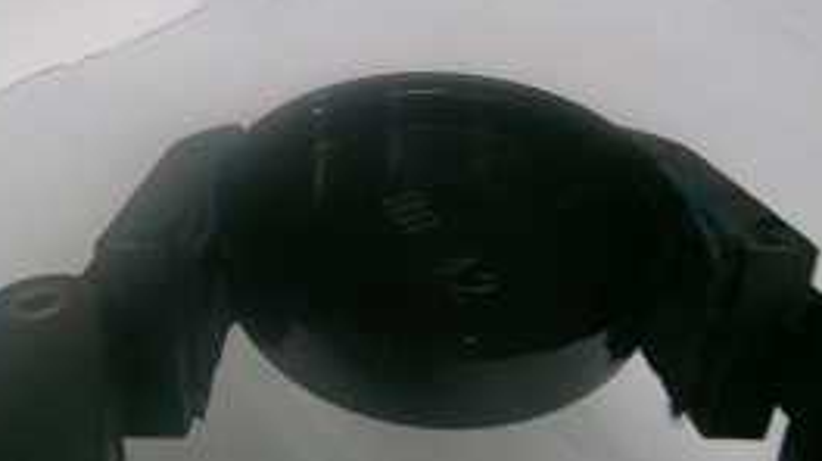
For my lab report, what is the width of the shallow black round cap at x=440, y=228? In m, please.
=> 0.057m
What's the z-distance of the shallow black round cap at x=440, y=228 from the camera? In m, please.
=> 0.104m
